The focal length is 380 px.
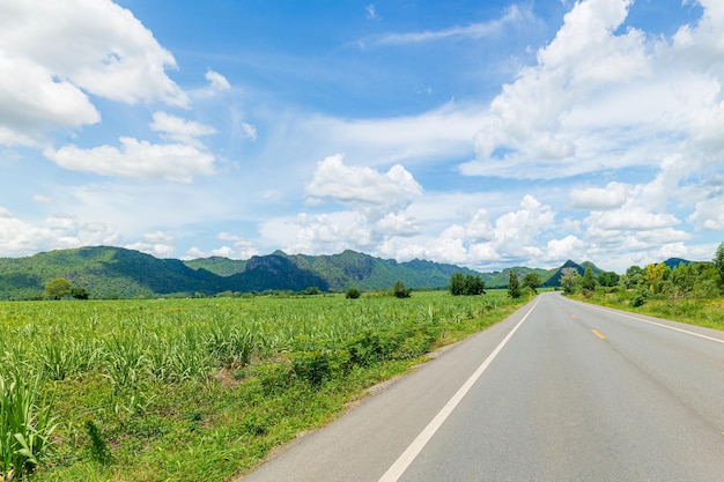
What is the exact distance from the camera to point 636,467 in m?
3.77

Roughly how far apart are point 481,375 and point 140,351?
8.06 m

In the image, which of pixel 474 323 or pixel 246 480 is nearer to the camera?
pixel 246 480

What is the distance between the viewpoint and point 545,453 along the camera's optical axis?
4203 millimetres

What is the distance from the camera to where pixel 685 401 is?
588 centimetres

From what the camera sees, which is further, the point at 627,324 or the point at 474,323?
the point at 474,323

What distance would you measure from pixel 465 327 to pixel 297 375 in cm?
1445

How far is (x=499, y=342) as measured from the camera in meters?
14.2

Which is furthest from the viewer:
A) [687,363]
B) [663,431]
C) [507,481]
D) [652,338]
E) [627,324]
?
[627,324]

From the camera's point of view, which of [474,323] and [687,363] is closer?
[687,363]

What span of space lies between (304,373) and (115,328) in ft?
30.6

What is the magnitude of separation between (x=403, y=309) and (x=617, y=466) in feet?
76.3

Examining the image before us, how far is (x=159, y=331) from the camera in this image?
12391mm

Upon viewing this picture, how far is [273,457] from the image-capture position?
466cm

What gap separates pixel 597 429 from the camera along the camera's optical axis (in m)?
4.89

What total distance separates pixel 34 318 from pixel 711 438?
2748cm

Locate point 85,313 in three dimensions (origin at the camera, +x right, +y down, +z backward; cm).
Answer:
(-1778, 468, -2466)

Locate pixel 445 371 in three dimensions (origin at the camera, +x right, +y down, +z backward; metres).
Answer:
(2.03, 3.17, -9.31)

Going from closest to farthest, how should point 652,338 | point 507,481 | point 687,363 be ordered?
1. point 507,481
2. point 687,363
3. point 652,338

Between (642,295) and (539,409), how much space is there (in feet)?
124

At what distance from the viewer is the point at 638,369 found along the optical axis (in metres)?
8.38

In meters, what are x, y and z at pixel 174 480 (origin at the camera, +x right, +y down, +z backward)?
(-1.99, 2.53, -4.06)

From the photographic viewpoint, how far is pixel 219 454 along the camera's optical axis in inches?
181
